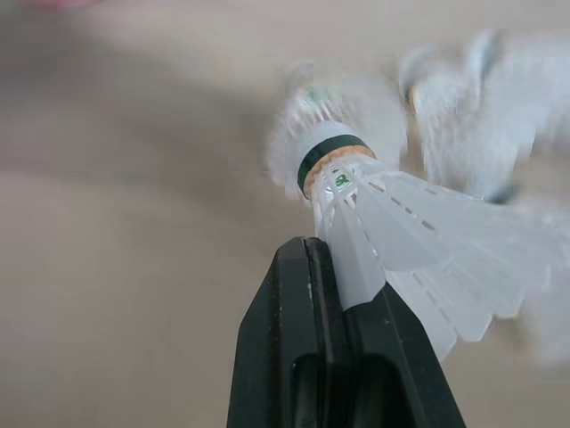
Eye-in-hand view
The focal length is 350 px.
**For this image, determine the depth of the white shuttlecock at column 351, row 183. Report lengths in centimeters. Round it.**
I'd estimate 10cm.

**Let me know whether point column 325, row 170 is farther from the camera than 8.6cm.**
yes

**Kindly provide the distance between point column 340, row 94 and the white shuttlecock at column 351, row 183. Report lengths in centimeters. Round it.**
Just about 8cm.

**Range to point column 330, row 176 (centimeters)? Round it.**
The camera is 11cm from point column 330, row 176.

